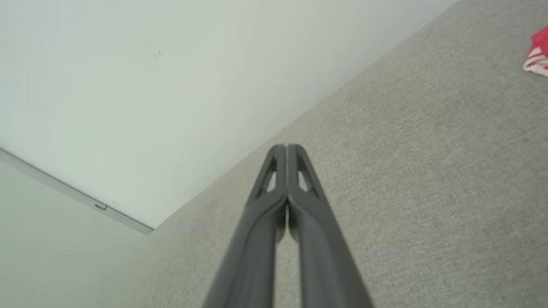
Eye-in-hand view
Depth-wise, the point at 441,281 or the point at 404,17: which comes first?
It's the point at 441,281.
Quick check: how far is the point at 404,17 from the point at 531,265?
Looks like 0.518 m.
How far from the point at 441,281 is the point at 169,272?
My estimate is 0.430 m.
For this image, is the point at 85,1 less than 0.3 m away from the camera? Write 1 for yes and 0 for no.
0
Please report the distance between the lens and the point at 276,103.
That's 0.700 m.
